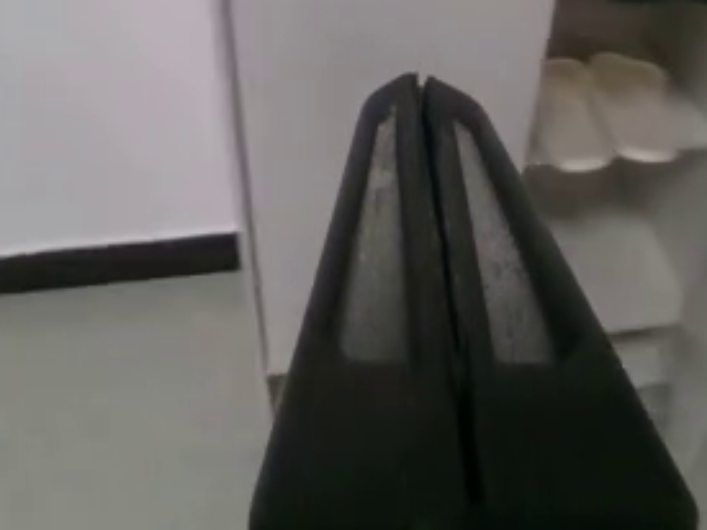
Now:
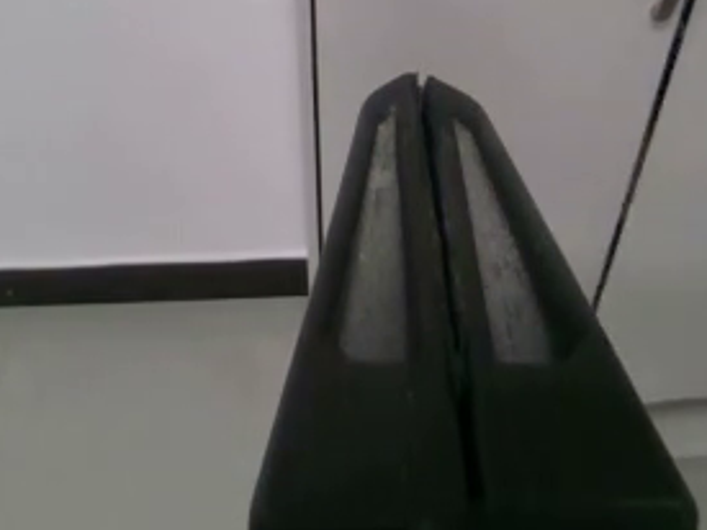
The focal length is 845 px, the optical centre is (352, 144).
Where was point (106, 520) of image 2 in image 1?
[58, 496]
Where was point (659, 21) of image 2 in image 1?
out of view
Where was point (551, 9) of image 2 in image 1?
out of view
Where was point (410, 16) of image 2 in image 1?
out of view
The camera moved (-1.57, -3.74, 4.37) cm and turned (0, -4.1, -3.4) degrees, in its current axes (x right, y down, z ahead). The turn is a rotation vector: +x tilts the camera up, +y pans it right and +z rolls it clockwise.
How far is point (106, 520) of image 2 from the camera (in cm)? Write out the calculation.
Same point in image 1: (58, 496)
Lens distortion: small
Without the rotation = (58, 496) rotated by (0, 4.1, 3.4) degrees = (105, 472)
Disparity in y = 472 - 520 = -48 px
Pixels from centre = 472 - 144 = 328 px
Depth = (focal length × move down - pixels from centre × move ahead) / disparity = (845 × (-3.74) - 328 × 4.37) / (-48) = (-3160.3 - 1433.36) / (-48) = -4593.66 / (-48) = 95.7 cm
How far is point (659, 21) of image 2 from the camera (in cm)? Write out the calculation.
Same point in image 1: out of view, so can't triangulate
Estimated depth ≈ 56.1 cm
